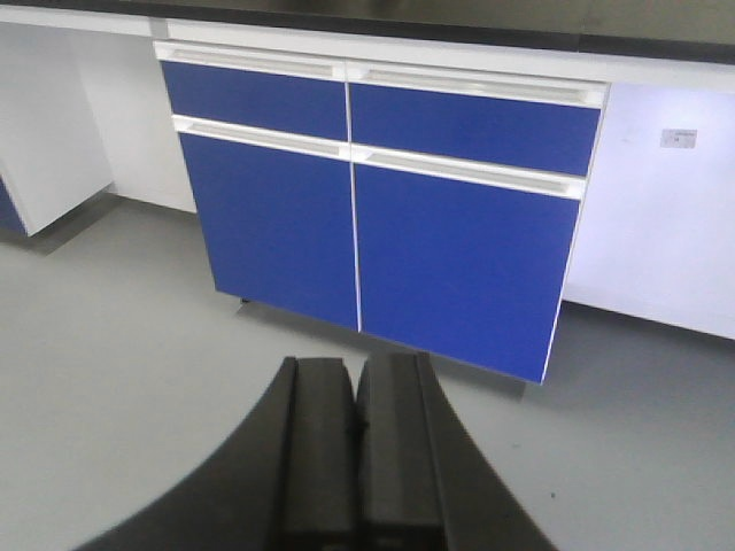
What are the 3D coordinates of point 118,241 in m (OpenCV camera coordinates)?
(-0.726, -0.031, 1.751)

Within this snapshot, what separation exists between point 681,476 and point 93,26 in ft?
4.473

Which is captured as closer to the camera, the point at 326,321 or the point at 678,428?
the point at 678,428

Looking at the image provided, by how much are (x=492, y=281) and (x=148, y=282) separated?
3.230 ft

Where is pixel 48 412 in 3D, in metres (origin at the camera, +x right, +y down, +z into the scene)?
(-0.658, 0.346, 1.228)

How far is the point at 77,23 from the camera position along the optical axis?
108.8 cm

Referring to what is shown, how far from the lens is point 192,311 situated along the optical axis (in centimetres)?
146.9

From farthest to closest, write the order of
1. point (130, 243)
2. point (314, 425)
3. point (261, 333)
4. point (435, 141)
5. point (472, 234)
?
point (130, 243) > point (261, 333) > point (472, 234) > point (435, 141) > point (314, 425)

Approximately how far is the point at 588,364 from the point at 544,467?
29.8 cm

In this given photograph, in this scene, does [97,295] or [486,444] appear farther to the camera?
[97,295]

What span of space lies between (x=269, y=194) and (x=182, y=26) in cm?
33.8

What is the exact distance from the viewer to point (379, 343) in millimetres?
1326

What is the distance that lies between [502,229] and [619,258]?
47.4 centimetres

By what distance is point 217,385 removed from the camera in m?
1.262

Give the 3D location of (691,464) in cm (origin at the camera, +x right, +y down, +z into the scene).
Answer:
(61.8, 39.1, 105.2)

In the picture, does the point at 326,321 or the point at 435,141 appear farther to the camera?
the point at 326,321

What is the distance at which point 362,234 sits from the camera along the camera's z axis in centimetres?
109.4

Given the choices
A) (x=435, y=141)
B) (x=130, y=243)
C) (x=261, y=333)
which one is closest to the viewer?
(x=435, y=141)

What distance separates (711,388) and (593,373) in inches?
9.08

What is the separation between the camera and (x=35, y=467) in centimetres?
111.7

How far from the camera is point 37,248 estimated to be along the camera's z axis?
5.724 ft

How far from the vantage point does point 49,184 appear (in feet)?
5.399

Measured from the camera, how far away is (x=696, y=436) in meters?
1.098
